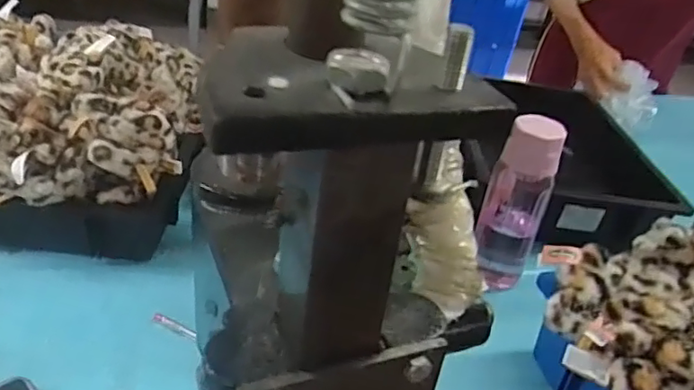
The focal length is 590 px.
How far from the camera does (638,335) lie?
53.7 cm

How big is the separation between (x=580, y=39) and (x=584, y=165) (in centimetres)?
38.3

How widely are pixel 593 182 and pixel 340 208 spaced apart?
1.054m

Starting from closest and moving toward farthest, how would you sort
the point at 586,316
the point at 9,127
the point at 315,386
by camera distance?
the point at 315,386
the point at 586,316
the point at 9,127

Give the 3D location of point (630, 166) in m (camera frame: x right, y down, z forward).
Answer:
(0.499, -0.050, 1.032)

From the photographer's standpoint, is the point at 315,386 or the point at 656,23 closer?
the point at 315,386

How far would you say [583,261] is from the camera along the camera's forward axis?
0.626 meters

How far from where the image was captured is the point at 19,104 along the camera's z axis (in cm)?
67.1

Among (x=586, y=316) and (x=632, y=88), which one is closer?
(x=586, y=316)

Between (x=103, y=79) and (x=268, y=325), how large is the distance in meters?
0.659

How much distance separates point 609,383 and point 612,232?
1.312 ft

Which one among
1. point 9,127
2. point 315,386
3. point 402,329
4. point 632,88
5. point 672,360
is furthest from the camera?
point 632,88

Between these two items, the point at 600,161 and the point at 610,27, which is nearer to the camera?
the point at 600,161

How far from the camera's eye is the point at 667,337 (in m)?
0.541

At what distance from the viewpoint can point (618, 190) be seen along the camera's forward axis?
1.037 m

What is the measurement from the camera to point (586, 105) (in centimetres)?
119.2

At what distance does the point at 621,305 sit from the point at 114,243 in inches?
22.79

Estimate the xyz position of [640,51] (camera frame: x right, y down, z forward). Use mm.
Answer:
(687, -336, 1372)

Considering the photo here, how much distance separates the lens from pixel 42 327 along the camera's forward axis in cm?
65.7

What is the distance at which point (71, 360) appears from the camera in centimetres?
62.3

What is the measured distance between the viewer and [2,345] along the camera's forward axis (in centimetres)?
62.2

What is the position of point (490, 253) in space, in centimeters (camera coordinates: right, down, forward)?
(19.3, 7.9, 78.8)

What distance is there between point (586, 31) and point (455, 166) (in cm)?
124.8
